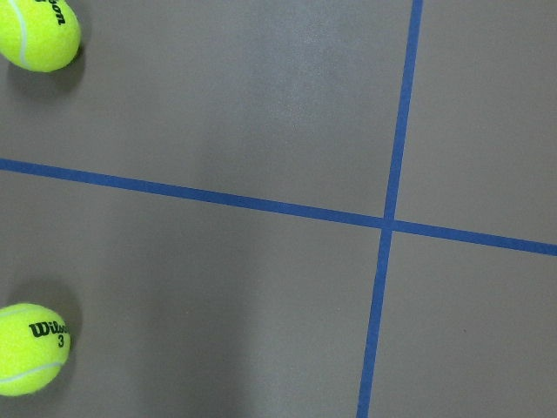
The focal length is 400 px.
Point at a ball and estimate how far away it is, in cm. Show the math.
Position in the image: (36, 340)
Edges: (35, 305), (35, 391)
Span in the image = 391 − 305 = 86 px
True span ≈ 6.4 cm
Distance = focal length × true span ÷ span in the image = 400 × 6.4 ÷ 86 = 29.8 cm
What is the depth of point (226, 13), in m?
0.383
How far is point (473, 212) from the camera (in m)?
0.374
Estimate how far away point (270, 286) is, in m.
0.363
